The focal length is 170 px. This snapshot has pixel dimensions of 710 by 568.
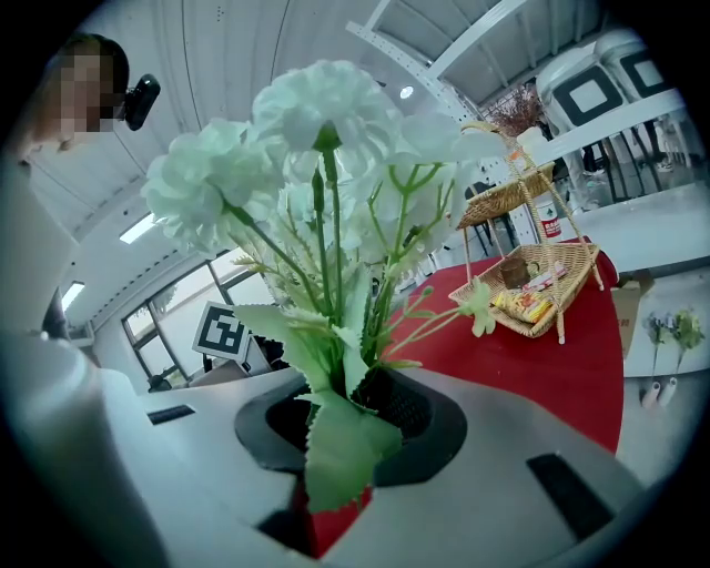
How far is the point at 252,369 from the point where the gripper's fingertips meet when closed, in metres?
0.143

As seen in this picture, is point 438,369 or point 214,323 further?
point 438,369

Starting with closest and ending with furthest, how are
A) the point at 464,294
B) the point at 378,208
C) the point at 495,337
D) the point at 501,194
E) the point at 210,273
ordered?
the point at 378,208, the point at 501,194, the point at 495,337, the point at 464,294, the point at 210,273

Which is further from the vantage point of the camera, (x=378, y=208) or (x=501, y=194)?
(x=501, y=194)

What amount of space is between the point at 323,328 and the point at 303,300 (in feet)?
0.081

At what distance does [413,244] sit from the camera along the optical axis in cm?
8.9

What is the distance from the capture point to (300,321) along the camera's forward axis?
3.01 inches

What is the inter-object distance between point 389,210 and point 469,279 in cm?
37.0

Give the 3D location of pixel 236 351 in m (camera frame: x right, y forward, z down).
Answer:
(-0.141, 0.166, 0.083)

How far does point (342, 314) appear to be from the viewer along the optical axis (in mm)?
89

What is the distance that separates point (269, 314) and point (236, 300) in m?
3.732

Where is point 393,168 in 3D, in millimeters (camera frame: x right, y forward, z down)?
(17, 67, -51)

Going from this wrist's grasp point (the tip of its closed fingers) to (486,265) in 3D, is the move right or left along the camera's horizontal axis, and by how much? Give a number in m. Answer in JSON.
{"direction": "right", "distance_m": 0.468}

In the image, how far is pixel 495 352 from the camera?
0.667ft

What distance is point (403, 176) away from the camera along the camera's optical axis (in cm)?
6.9

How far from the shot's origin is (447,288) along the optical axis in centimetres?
51.0

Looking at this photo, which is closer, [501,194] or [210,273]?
[501,194]

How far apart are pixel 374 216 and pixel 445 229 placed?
1.70 inches

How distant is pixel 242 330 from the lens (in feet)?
0.587

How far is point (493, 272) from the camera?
0.337 meters

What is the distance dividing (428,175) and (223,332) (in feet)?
0.815

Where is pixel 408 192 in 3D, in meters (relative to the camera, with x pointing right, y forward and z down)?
(0.026, 0.074, -0.043)

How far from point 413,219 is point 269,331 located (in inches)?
3.65

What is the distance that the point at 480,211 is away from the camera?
0.653 feet

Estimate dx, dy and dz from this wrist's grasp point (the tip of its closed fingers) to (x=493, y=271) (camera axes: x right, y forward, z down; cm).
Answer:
(33.9, 23.1, -7.7)

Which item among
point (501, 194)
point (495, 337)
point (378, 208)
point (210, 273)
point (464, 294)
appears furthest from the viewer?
point (210, 273)

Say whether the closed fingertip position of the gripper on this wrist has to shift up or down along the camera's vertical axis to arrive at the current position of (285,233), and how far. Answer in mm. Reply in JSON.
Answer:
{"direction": "up", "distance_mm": 78}
